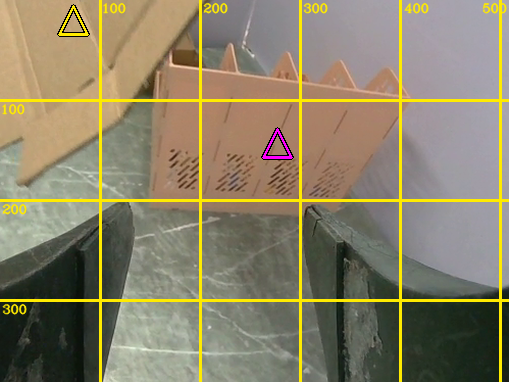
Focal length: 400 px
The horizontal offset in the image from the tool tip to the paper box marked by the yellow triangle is 57 millimetres left.
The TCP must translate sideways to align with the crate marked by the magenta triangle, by 64 millimetres right.
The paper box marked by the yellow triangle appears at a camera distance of 148 millimetres.
